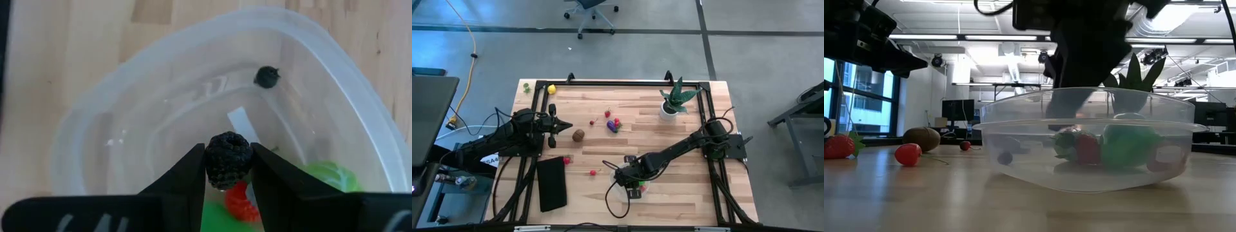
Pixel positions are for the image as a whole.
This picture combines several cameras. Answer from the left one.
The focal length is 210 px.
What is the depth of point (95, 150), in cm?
16.3
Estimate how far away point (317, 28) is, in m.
0.151
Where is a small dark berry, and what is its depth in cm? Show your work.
Location: (266, 76)
Edges: (261, 87), (272, 67)
Span in the image = √((272 − 261)² + (87 − 67)²) = 23 px
Actual span ≈ 1.5 cm
Depth = focal length × actual span / span in the image = 210 × 1.5 / 23 = 13.7 cm
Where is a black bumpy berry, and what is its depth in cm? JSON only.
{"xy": [227, 160], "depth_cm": 8.9}
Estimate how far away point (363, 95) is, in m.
0.147
